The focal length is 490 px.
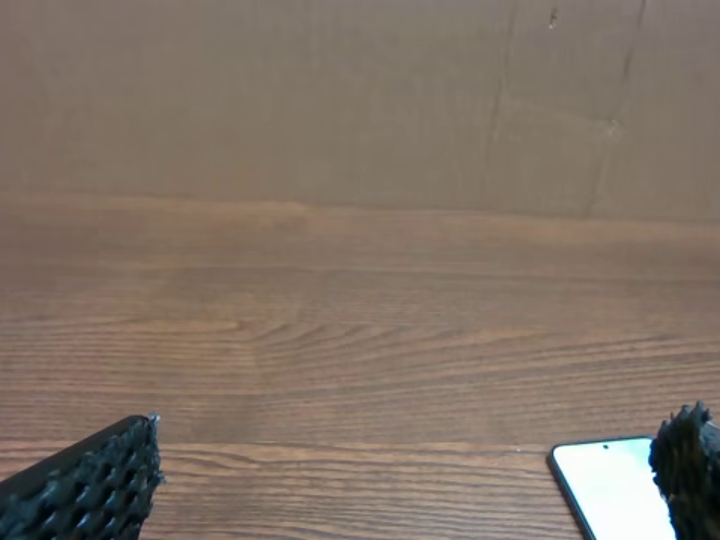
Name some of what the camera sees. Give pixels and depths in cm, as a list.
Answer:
- cardboard wall (393, 90): 56.1 cm

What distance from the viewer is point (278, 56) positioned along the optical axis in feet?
1.79

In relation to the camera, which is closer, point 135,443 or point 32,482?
point 32,482

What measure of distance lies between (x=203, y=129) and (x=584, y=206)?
1.596 feet

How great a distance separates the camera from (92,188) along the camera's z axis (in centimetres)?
62.3

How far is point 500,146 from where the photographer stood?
588 millimetres

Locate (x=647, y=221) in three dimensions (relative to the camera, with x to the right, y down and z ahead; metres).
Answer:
(0.381, -0.065, 0.617)

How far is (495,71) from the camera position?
0.55 meters

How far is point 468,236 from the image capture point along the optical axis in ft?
1.82

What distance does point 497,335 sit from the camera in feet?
1.31

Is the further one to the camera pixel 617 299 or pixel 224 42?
pixel 224 42

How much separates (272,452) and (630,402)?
250 millimetres

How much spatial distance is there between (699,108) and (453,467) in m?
0.55

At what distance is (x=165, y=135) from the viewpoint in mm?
590

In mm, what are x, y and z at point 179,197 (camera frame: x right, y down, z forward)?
(-223, -90, 621)

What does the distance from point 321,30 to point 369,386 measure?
394mm

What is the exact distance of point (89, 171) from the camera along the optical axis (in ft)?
2.01
